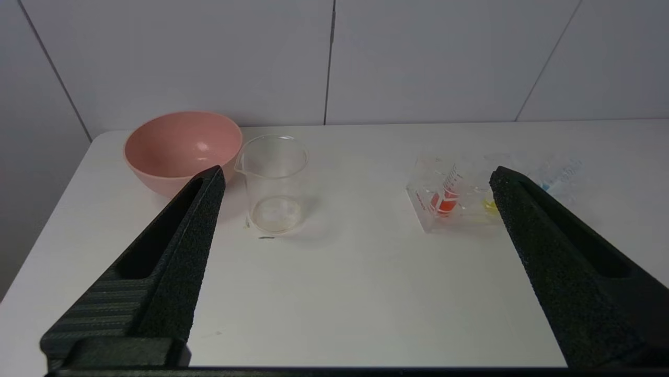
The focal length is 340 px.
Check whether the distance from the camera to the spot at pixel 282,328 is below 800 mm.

Yes.

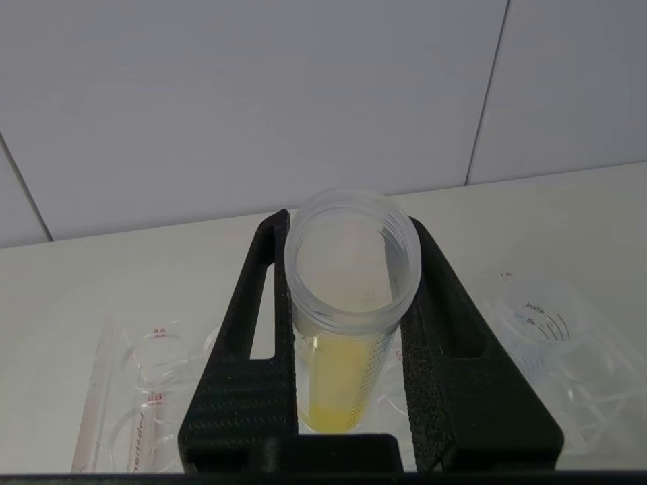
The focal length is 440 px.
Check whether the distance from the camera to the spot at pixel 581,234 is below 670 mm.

Yes.

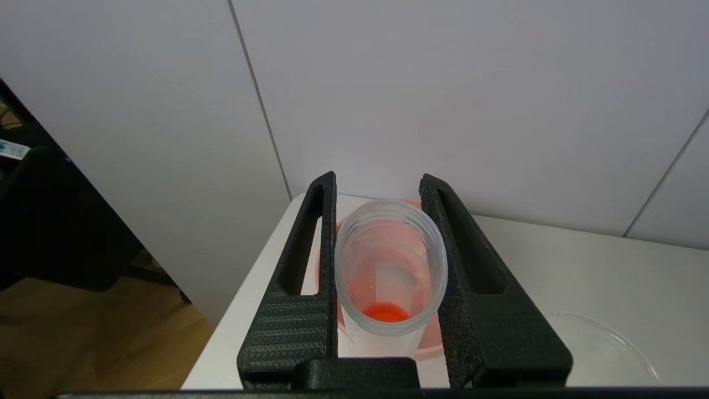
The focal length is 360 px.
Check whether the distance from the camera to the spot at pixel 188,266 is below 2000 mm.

Yes.

